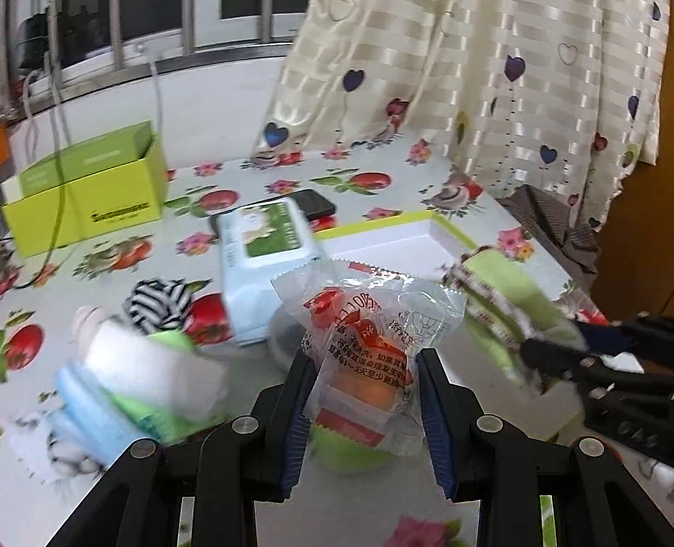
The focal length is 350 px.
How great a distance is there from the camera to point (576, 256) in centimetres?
57.8

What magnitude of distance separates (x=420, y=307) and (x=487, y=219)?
356 mm

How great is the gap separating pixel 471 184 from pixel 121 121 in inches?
24.05

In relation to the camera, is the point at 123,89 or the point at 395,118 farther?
the point at 395,118

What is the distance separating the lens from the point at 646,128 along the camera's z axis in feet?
1.872

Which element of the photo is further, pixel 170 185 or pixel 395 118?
pixel 395 118

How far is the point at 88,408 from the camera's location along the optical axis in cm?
15.8

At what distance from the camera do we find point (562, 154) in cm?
68.2

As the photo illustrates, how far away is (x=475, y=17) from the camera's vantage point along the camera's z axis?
497mm

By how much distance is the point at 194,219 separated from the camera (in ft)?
1.501

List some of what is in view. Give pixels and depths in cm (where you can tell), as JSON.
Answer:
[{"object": "phone", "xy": [308, 201]}, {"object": "tray", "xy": [399, 241], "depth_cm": 40.5}, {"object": "green cloth", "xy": [500, 298], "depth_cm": 20.4}, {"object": "lime cardboard box", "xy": [81, 196], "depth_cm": 38.5}]

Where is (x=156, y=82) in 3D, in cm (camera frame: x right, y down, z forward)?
(-32.7, -33.3, 48.7)

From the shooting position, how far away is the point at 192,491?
66 millimetres

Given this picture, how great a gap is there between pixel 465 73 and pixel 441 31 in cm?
12.3

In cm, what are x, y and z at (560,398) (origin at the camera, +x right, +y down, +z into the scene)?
(18.3, 10.5, 23.1)

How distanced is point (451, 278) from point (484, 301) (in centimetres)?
3.2

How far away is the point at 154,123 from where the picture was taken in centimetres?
53.1

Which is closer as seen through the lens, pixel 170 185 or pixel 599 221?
pixel 170 185
